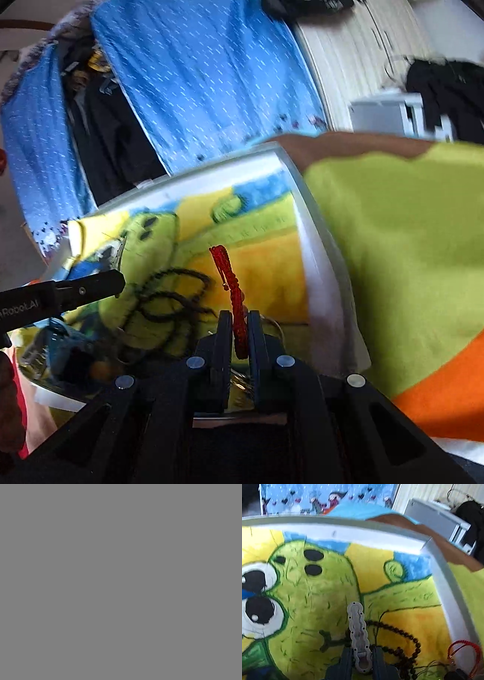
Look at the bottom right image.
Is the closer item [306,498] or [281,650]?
[281,650]

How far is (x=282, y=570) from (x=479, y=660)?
0.855 ft

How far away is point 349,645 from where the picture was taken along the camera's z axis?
5.40 inches

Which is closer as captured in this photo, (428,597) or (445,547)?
(428,597)

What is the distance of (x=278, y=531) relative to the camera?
178 millimetres

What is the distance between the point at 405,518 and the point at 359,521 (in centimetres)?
19.6

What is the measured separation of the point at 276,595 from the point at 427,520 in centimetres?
77.1

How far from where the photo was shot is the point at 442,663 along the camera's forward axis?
0.16 metres

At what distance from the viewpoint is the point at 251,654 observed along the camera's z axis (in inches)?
4.15

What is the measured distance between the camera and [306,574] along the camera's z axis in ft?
0.56

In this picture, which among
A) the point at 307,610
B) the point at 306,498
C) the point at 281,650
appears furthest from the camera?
the point at 306,498

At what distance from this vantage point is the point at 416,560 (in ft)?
0.81

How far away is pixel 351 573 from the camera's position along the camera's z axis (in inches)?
7.53

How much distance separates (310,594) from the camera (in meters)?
0.16

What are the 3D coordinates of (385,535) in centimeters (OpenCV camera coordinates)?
(3.1, -6.8, 23.0)

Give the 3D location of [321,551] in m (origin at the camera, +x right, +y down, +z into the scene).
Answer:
(-0.051, -0.039, 0.196)

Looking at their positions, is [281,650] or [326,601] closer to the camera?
[281,650]

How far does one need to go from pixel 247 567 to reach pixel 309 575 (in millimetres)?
74

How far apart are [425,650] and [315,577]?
0.15 metres

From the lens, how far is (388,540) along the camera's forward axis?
0.23 m

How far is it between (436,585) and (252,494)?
36.44 inches

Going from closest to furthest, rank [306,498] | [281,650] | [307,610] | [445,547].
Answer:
[281,650] < [307,610] < [445,547] < [306,498]

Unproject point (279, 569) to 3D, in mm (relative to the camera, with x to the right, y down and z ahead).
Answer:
(-90, -16, 163)
